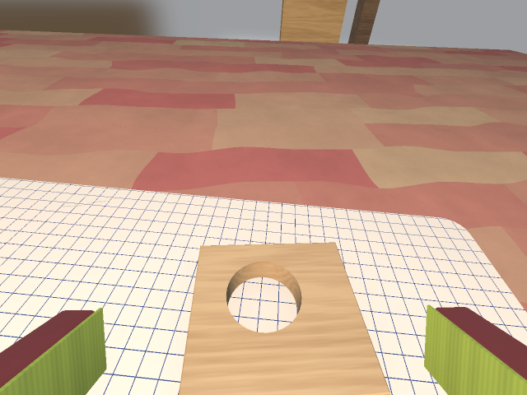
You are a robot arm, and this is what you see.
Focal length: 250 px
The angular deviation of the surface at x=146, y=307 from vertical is 90 degrees.
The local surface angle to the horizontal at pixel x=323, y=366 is 0 degrees.
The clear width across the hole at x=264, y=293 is 3 cm.
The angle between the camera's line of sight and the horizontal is 40 degrees.
